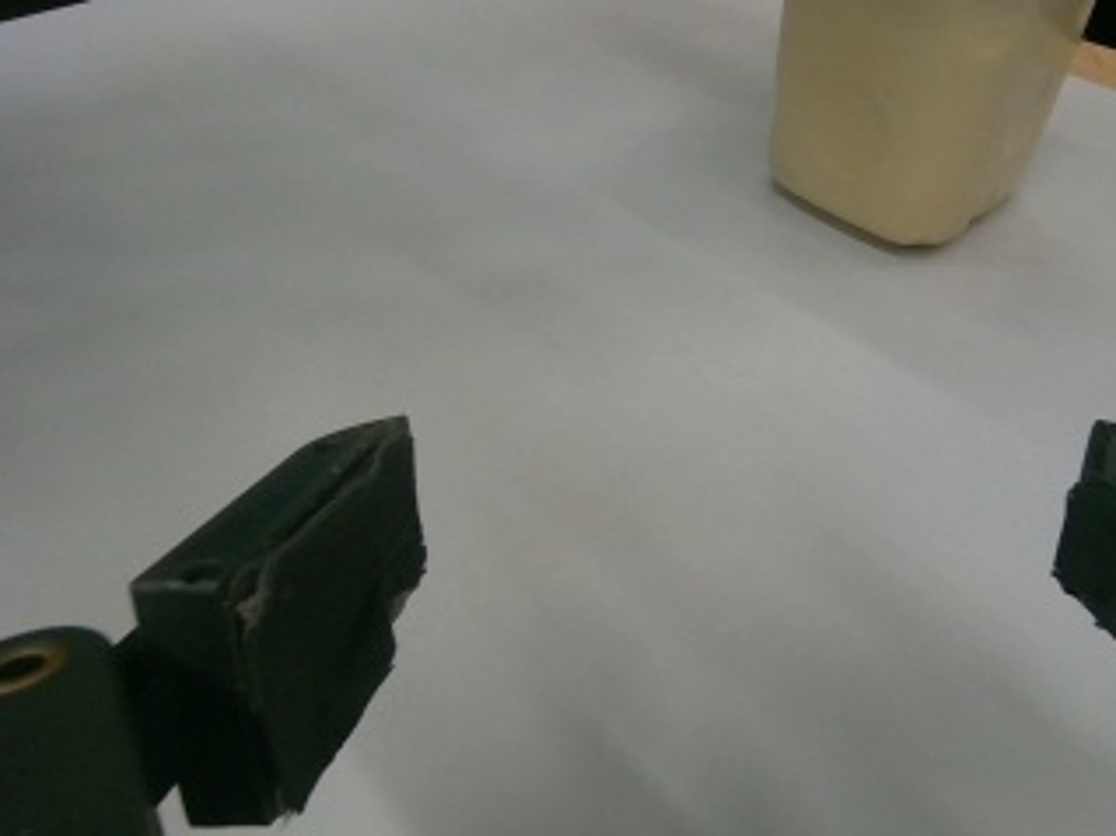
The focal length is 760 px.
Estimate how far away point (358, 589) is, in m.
0.076
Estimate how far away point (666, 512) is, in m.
0.203
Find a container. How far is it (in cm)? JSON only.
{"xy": [921, 110], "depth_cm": 23.2}
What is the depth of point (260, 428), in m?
0.223
